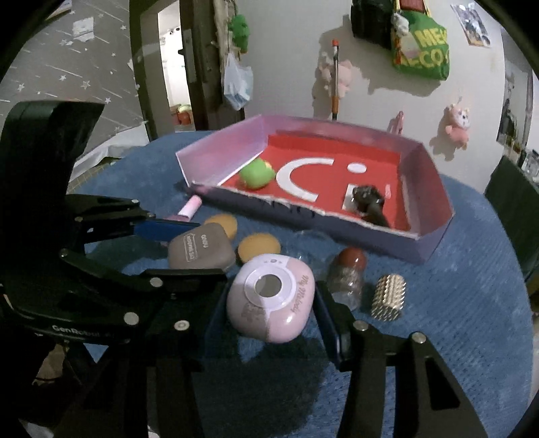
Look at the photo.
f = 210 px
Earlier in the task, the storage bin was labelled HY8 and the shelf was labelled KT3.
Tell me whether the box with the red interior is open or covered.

The box is open, with its red interior showing.

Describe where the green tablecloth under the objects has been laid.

The cloth under the objects is blue rather than green, and it is spread over the table.

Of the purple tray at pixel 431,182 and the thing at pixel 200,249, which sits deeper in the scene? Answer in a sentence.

Between the purple tray at pixel 431,182 and the thing at pixel 200,249, the one lying at greater depth is the purple tray.

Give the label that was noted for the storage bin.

The storage bin was labelled HY8.

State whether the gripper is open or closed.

Closed on a round object

